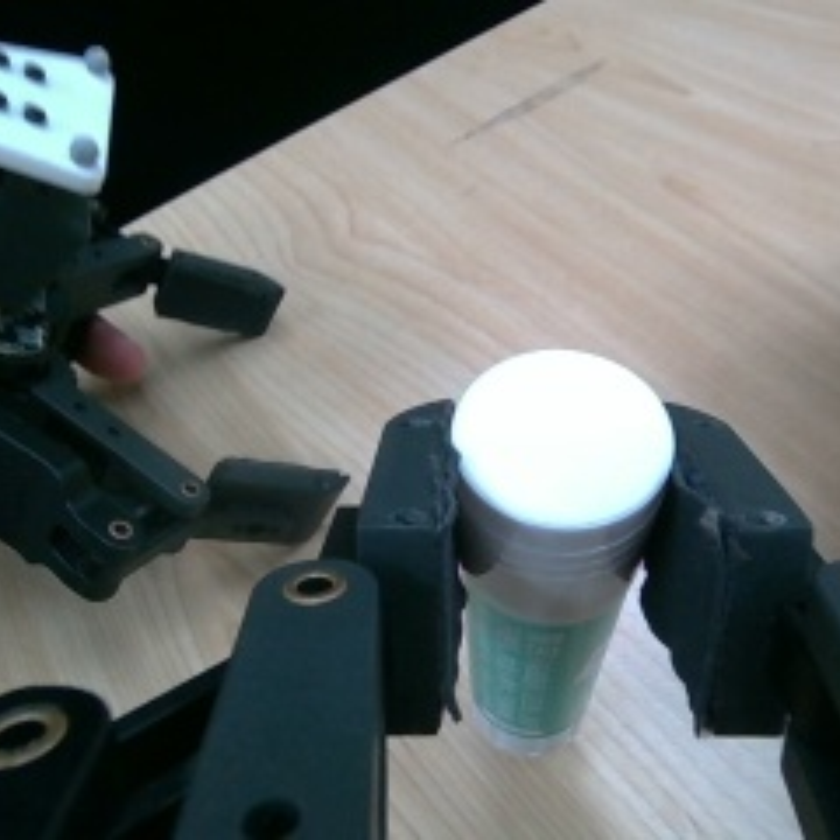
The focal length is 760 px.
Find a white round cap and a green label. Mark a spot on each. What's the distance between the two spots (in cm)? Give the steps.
White round cap: at (565, 439), depth ≈ 9.1 cm
Green label: at (533, 659), depth ≈ 11.4 cm
Offset in the image plane ≈ 3.4 cm
Depth offset = 11.4 - 9.1 = 2.3 cm
Distance = sqrt(offset in the image plane^2 + depth offset^2) = sqrt(3.4^2 + 2.3^2) = 4.1 cm
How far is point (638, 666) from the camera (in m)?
0.19
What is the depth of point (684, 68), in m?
0.35
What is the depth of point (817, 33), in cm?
35.3
